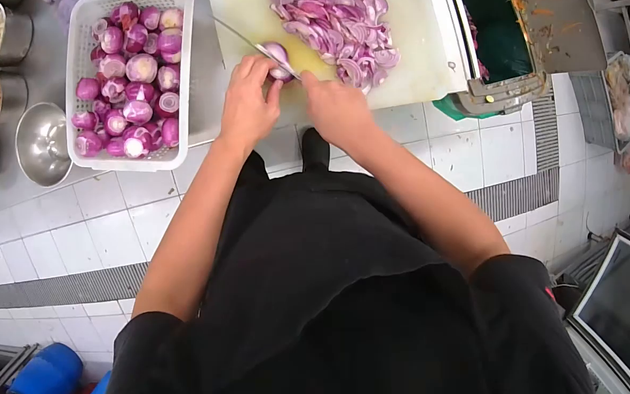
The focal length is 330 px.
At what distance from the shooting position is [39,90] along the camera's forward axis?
1.675 feet

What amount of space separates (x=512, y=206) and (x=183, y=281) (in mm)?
1908

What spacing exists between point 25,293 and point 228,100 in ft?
7.967

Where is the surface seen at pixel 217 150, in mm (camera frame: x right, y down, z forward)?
(-134, -66, 438)

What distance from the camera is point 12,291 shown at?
5.195 ft

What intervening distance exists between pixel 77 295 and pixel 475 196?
2.466m

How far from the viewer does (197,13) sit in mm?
523

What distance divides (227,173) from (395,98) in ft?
1.063

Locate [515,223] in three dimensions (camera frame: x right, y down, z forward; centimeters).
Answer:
(120.5, 14.4, 168.3)

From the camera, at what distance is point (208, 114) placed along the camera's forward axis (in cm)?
56.0

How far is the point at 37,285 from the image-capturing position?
1.598 m

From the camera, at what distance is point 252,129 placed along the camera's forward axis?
45.1 cm

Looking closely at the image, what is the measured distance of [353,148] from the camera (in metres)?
0.436

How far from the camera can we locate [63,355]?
158.0 centimetres

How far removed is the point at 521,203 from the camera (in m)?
1.696

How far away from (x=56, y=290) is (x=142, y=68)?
2.018 meters

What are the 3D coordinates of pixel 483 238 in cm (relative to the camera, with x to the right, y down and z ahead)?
(20.1, 4.7, 34.9)
